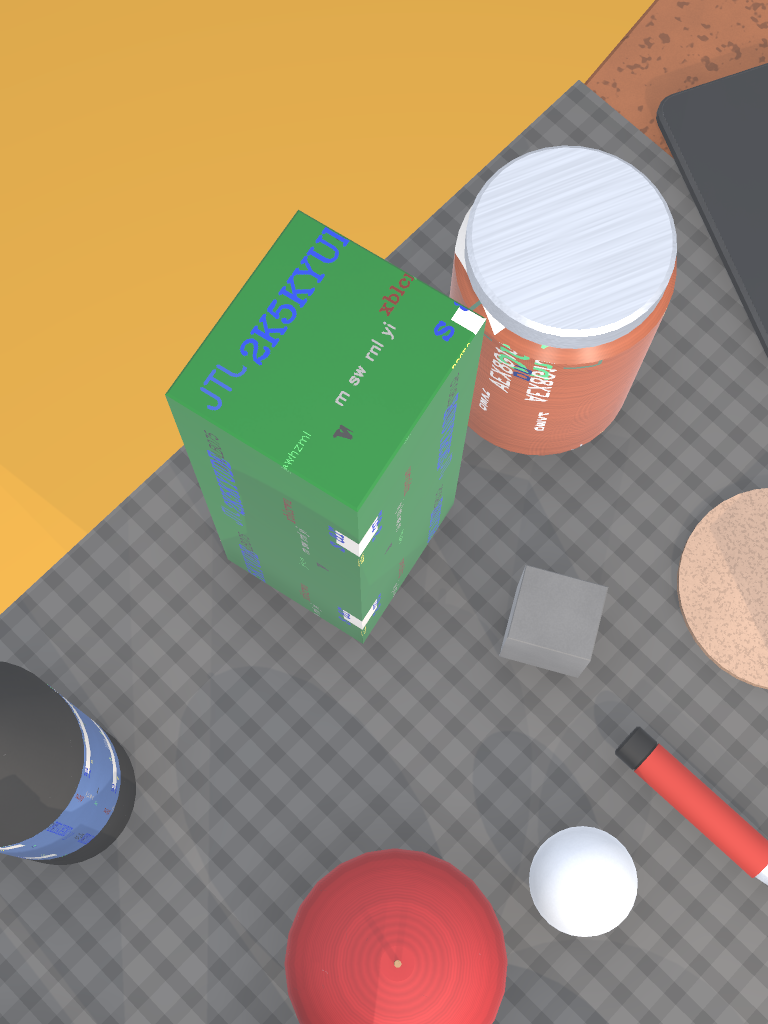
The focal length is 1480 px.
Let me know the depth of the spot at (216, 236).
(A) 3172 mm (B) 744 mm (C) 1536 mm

(C)

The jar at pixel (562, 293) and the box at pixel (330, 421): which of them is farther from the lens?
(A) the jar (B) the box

(A)

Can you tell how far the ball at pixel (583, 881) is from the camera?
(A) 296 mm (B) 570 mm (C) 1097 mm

(B)

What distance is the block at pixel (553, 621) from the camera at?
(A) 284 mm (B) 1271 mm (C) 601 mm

(C)

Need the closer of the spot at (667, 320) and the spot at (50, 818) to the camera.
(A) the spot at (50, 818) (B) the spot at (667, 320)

(A)

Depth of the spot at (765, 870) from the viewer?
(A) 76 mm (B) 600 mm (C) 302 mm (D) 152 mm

(B)

